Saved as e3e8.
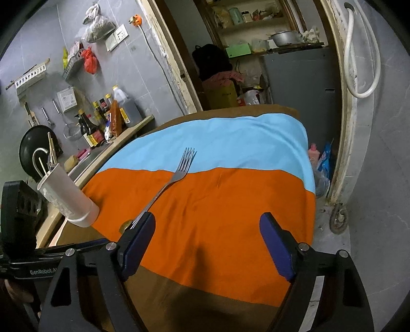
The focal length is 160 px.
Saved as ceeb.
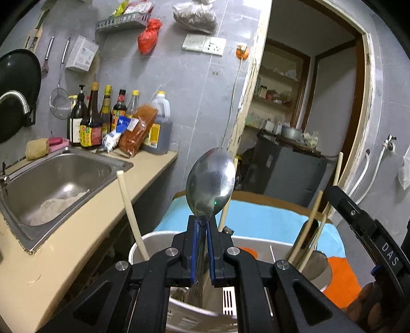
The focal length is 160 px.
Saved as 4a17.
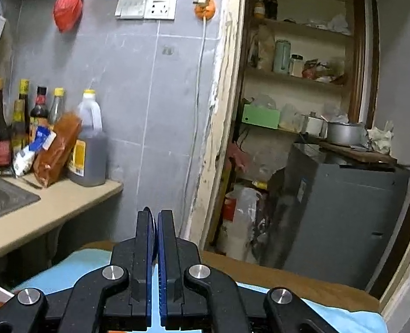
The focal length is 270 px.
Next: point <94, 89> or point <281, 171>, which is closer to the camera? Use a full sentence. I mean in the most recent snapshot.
Looking at point <94, 89> and point <281, 171>, the camera sits closer to point <94, 89>.

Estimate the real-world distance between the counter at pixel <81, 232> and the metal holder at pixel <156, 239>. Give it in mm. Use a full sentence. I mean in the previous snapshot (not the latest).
Going straight from the counter at pixel <81, 232> to the metal holder at pixel <156, 239> covers 208 millimeters.

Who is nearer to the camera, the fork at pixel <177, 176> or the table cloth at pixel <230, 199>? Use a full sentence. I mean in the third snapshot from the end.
Between the fork at pixel <177, 176> and the table cloth at pixel <230, 199>, the one that comes first in depth is the table cloth.

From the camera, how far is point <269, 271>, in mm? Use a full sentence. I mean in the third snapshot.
Point <269, 271> has a depth from the camera of 428 millimeters.

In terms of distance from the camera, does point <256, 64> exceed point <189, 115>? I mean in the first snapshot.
Yes.

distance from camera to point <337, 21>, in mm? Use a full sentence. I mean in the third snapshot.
The image puts point <337, 21> at a depth of 1605 millimeters.

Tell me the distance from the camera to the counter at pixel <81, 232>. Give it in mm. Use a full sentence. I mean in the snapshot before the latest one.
Measured from the camera, the counter at pixel <81, 232> is 204 millimeters away.

